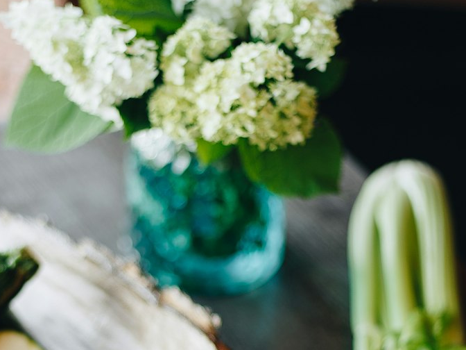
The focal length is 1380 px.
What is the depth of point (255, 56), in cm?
88.3
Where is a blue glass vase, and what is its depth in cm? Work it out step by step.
Pixel: (201, 219)
Opposite edges: (129, 157), (268, 278)
Size in pixels = sqrt((268 - 129)^2 + (278 - 157)^2) = 184 px
Physical size: about 15.0 cm
Depth = focal length * physical size / size in pixels = 1380 * 15.0 / 184 = 112.5 cm
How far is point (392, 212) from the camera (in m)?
1.138
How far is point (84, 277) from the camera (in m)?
1.056
